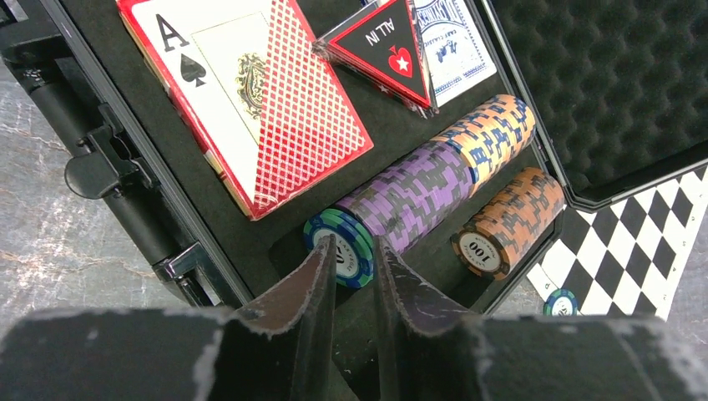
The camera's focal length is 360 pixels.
For my depth test, please say which of pixel (174, 236) and pixel (159, 186) is the farther object.
Pixel (174, 236)
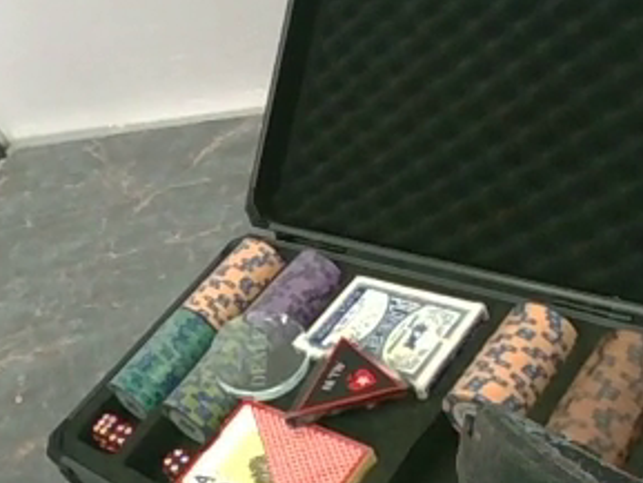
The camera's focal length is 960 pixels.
For my depth test, please say which of pixel (579, 250) and pixel (159, 18) is the farther object.
Pixel (159, 18)
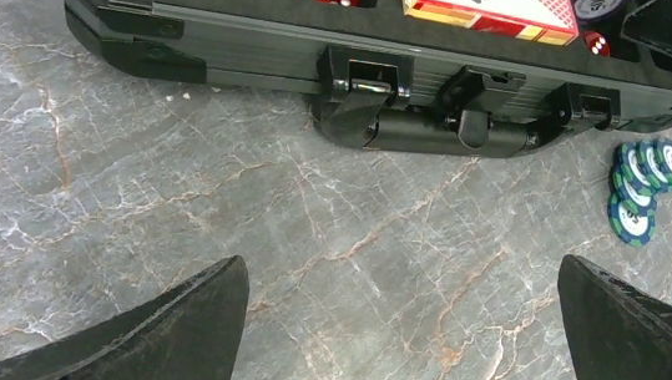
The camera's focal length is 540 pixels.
For my depth test, please say which of pixel (64, 229) and pixel (360, 282) is the farther object.
Pixel (360, 282)
